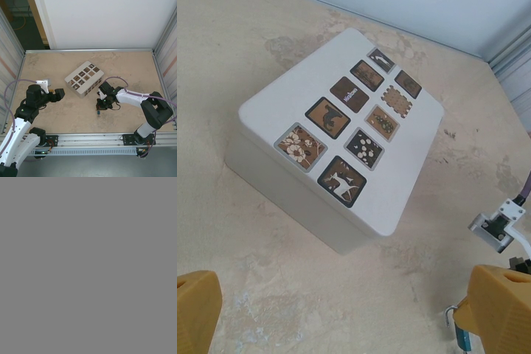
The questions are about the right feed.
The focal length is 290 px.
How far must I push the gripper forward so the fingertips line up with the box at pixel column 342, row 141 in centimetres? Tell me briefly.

About 20.3 centimetres.

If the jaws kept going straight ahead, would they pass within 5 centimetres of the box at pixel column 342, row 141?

yes

